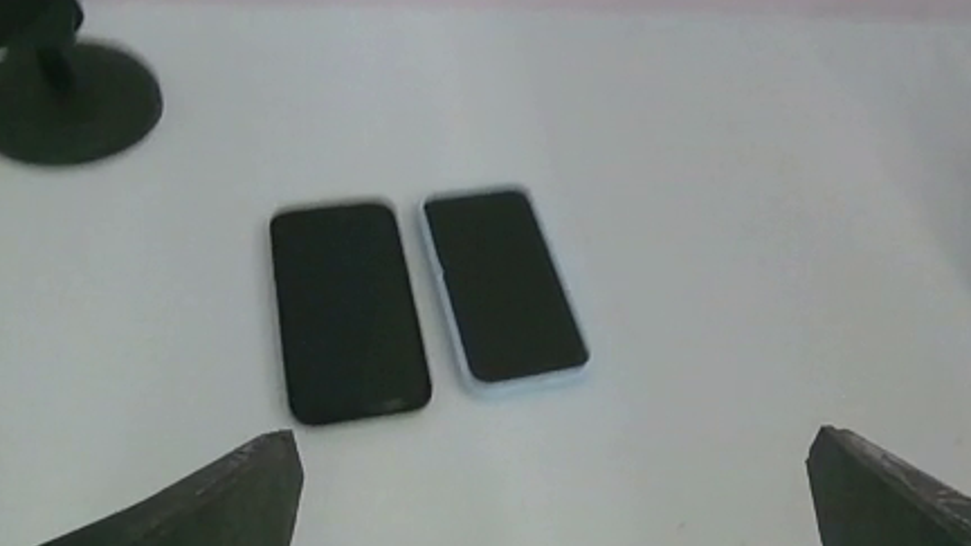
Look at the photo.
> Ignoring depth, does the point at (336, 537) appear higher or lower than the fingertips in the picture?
lower
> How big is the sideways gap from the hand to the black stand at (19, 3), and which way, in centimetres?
27.5 cm left
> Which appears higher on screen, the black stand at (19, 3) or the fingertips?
the black stand at (19, 3)
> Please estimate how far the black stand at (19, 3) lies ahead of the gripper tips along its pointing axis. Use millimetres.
331 mm
